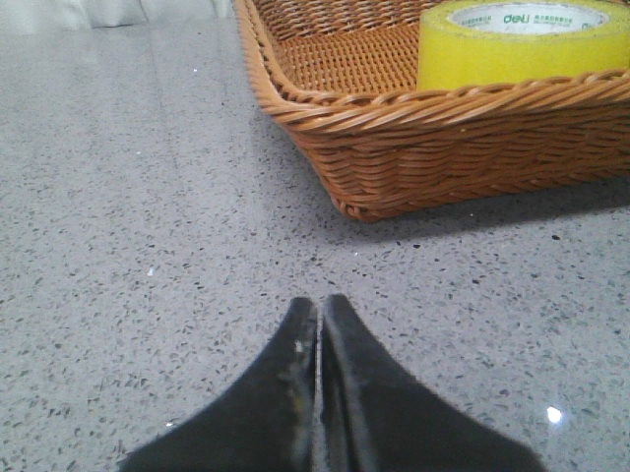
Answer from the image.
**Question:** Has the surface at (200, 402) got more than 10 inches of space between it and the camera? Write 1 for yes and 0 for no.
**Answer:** 0

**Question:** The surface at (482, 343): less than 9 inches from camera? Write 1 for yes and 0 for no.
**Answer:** 1

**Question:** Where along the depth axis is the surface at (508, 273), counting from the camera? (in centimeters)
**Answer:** 19.3 centimeters

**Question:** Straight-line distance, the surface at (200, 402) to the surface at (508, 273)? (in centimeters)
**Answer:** 12.4 centimeters

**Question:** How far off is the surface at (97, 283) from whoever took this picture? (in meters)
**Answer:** 0.202 meters

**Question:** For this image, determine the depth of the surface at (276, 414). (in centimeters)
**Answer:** 6.3 centimeters

